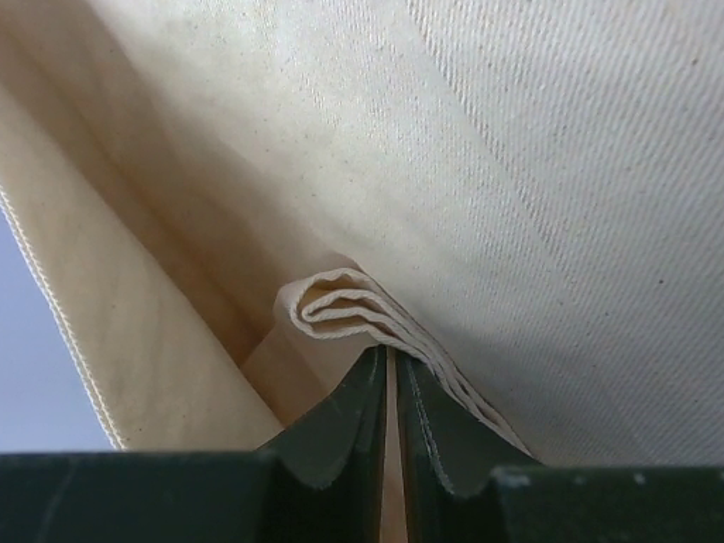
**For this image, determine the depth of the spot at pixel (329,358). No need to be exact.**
14 cm

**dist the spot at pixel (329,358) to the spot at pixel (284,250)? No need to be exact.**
3 cm

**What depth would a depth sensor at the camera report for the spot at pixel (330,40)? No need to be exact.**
9 cm

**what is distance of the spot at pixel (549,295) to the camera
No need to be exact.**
10 cm

